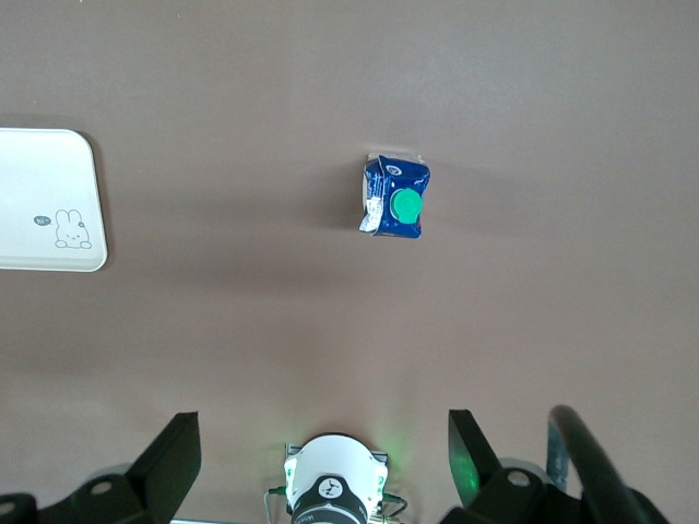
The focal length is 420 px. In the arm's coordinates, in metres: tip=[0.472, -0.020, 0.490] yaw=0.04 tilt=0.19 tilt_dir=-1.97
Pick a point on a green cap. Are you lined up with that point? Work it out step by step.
Green cap: at (406, 201)
Spot straight below the gripper: (368, 209)
Offset right in the picture ≈ 0.046 m
Offset up in the picture ≈ 0.041 m
Picture right, in the arm's axes = (cos(yaw), sin(yaw)) = (cos(0.04), sin(0.04)) = (0.999, 0.040)
Picture up, in the arm's axes = (-sin(yaw), cos(yaw)) = (-0.040, 0.999)
Move = offset right × picture right + offset up × picture up = 0.046 × (0.999, 0.040) + 0.041 × (-0.040, 0.999) = (0.044, 0.043) m
Goal = tip + move = (0.472, -0.020) + (0.044, 0.043) = (0.516, 0.023) m
Distance to move = √(0.044² + 0.043²) = 0.062 m
Lined up (within 0.02 m)? 0.062 ≥ 0.02, so no
